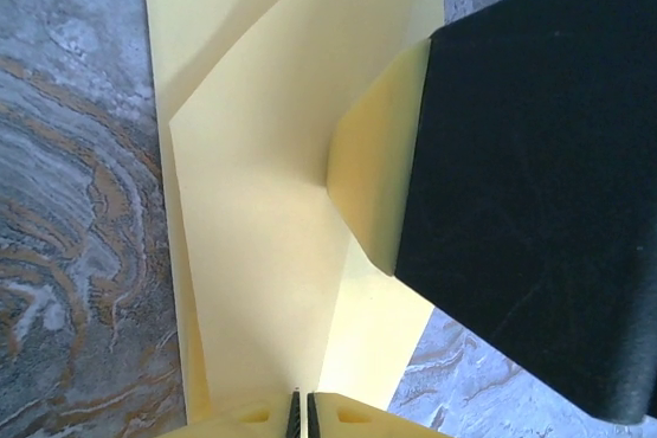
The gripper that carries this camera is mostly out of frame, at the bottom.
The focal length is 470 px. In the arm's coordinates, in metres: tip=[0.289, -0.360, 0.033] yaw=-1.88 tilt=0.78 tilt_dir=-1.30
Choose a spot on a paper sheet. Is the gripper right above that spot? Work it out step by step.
Paper sheet: pixel (284, 307)
Going straight down, the gripper lands at: (259, 395)
Error right in the image ~ 0.007 m
Error up in the image ~ 0.019 m
Image right, in the arm's axes = (cos(yaw), sin(yaw)) = (cos(-1.88), sin(-1.88)) = (-0.304, -0.953)
Image up, in the arm's axes = (-sin(yaw), cos(yaw)) = (0.953, -0.304)
Move = error right * image right + error up * image up = 0.007 * (-0.304, -0.953) + 0.019 * (0.953, -0.304) = (0.016, -0.012) m
Goal = tip + move = (0.289, -0.360) + (0.016, -0.012) = (0.305, -0.372) m
Length of the move = sqrt(0.016**2 + (-0.012)**2) = 0.02000 m
Lined up (within 0.02 m)? 0.02000 >= 0.02, so no
